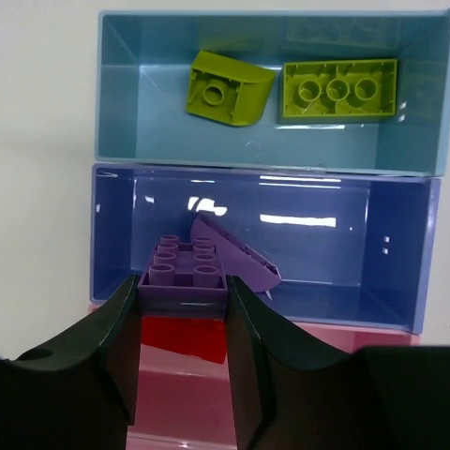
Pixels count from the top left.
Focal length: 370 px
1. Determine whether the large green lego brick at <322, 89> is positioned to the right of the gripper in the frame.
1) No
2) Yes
2)
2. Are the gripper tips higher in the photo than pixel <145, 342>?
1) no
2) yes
2)
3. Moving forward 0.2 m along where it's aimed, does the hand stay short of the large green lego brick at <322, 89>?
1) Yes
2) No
2)
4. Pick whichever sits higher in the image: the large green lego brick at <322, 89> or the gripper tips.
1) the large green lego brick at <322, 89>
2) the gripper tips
1)
